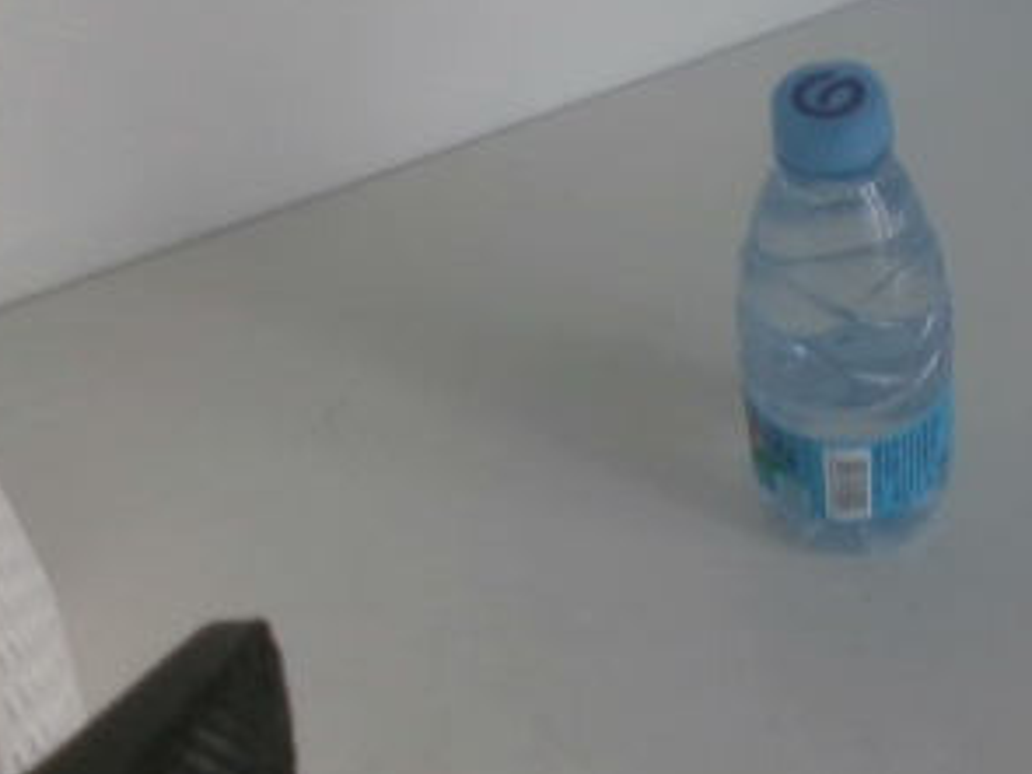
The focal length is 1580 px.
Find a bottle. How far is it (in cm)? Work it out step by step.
Location: (848, 292)
Opposite edges: (739, 306), (949, 306)
Size in the image = 949 − 739 = 210 px
True size ≈ 6.2 cm
Distance from the camera = focal length × true size / size in the image = 1580 × 6.2 / 210 = 46.6 cm
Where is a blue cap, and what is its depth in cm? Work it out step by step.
Location: (830, 96)
Opposite edges: (774, 119), (890, 119)
Size in the image = 890 − 774 = 116 px
True size ≈ 3.1 cm
Distance from the camera = focal length × true size / size in the image = 1580 × 3.1 / 116 = 42.2 cm
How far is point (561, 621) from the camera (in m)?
0.511
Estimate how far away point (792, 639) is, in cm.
49.6
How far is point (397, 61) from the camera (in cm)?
64.8
